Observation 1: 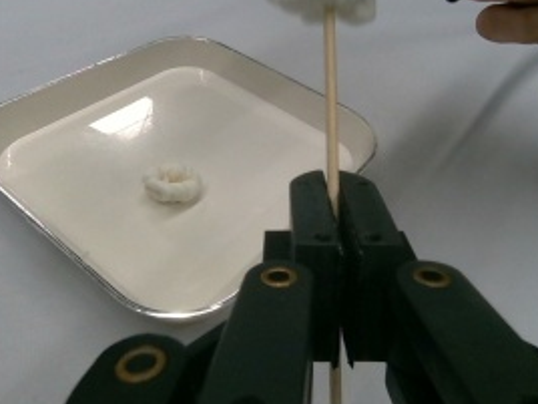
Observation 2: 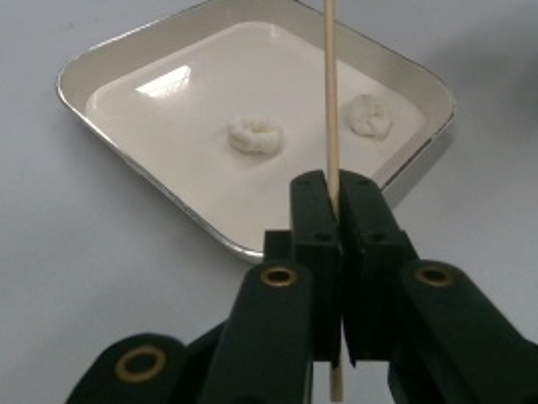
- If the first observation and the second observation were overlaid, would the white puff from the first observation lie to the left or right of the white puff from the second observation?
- Left
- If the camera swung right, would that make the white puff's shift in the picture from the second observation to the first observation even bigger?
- Yes
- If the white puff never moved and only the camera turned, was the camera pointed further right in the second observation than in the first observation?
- No
